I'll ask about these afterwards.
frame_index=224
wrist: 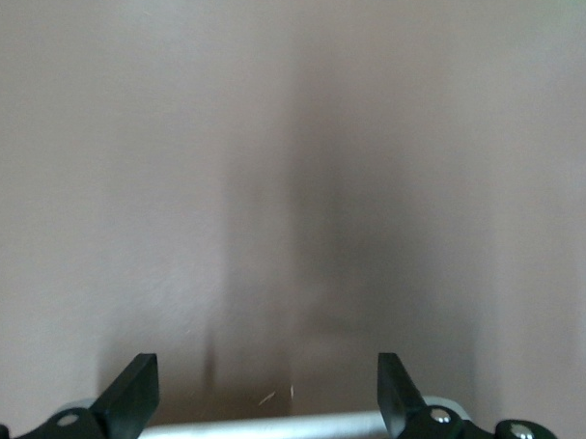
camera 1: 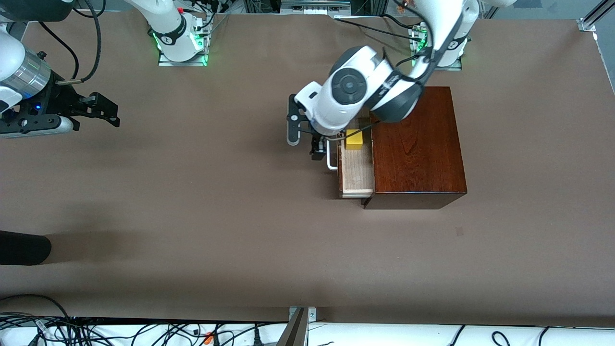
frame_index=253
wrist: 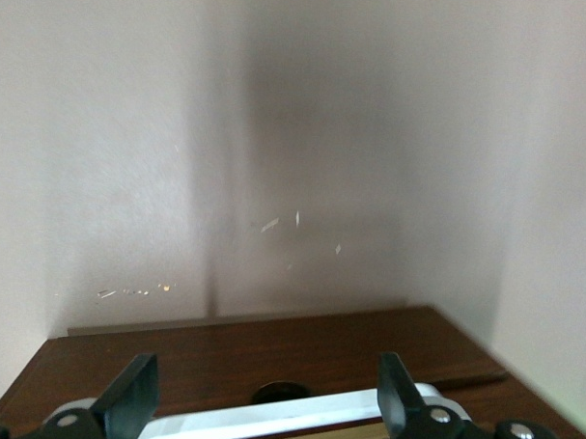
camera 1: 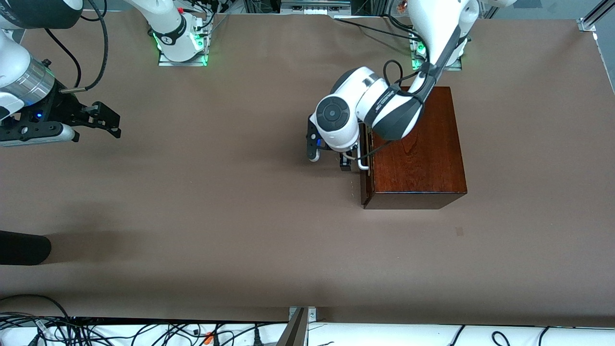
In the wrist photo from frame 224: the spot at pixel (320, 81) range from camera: 384 millimetres
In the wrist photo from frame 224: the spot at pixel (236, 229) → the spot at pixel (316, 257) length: 82 millimetres
